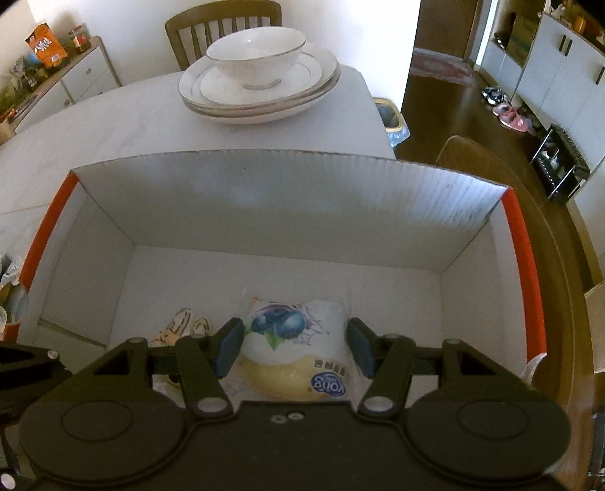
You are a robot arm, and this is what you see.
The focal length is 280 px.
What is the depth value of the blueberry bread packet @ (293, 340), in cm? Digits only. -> 13.2
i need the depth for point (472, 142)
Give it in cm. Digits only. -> 25.8
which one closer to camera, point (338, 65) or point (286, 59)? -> point (286, 59)
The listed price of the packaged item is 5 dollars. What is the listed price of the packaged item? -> The listed price is 5 dollars.
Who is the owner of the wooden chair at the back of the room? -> The photo does not indicate who owns the chair.
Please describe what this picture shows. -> A black gripper is positioned around a packet printed with blueberries inside an open cardboard box, with a bowl stacked on plates on a white table behind it.
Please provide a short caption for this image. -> Gripper reaching for a packet in a box
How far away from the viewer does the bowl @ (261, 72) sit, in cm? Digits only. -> 25.5
